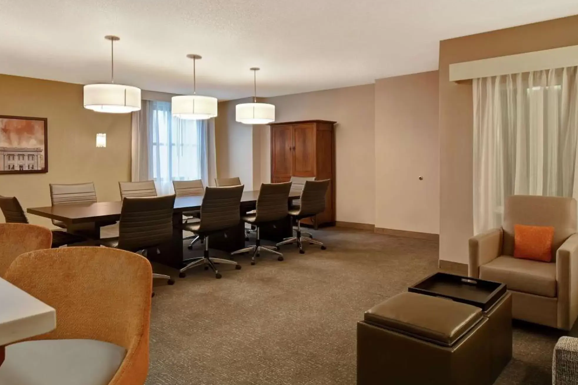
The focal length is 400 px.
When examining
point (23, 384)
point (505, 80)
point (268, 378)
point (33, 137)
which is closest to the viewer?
point (23, 384)

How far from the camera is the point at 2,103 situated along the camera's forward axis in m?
5.82

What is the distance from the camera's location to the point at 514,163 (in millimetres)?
3899

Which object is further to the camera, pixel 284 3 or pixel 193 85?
pixel 193 85

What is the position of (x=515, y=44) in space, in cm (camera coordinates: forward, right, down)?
(377, 220, -144)

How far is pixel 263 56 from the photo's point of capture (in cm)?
489

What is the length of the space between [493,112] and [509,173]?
627 millimetres

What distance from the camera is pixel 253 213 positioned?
5.07 meters

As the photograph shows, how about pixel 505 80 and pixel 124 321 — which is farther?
pixel 505 80

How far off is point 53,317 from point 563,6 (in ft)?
13.5

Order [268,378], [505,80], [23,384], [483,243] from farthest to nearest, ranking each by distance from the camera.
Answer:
[505,80] → [483,243] → [268,378] → [23,384]

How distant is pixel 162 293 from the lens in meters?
3.75

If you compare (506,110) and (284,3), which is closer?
(284,3)

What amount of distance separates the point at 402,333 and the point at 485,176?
8.93 ft

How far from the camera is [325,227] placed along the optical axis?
7.22 m

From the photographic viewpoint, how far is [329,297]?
358 cm

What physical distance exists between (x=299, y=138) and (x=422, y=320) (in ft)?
17.9

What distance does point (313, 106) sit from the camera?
7.51m

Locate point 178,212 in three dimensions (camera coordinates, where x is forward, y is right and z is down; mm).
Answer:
(4265, -1162, 198)

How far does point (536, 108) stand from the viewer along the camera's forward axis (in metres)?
3.73

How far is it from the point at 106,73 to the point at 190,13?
312 cm

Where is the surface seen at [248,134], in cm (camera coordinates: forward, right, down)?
(829, -84, -122)

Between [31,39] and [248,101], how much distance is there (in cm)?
456
